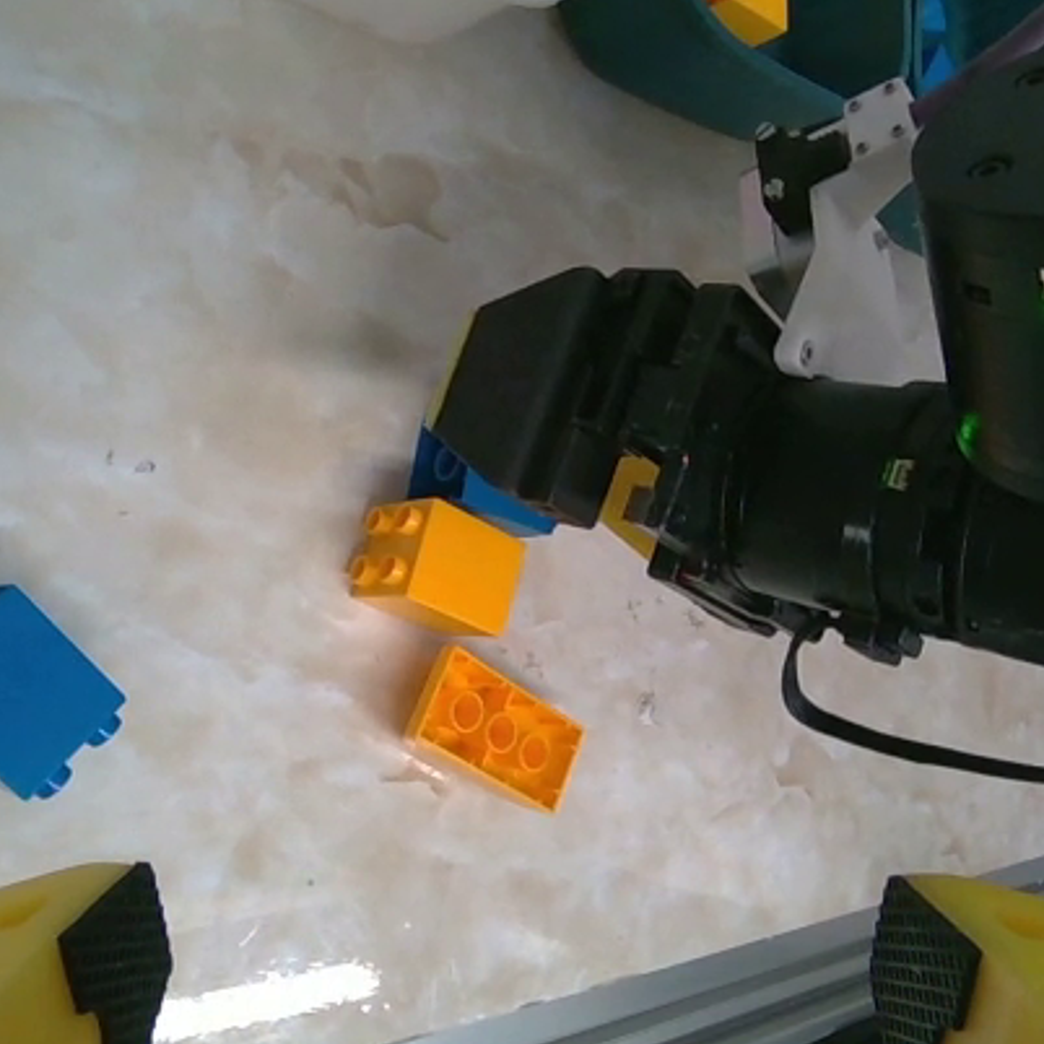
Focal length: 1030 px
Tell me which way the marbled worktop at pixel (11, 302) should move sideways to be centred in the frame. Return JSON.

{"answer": "right"}

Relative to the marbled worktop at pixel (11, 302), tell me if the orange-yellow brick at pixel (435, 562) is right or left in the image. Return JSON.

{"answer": "right"}

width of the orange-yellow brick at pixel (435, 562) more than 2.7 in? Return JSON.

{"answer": false}

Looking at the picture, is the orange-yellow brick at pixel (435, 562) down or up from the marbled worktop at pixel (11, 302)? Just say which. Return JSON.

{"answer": "down"}

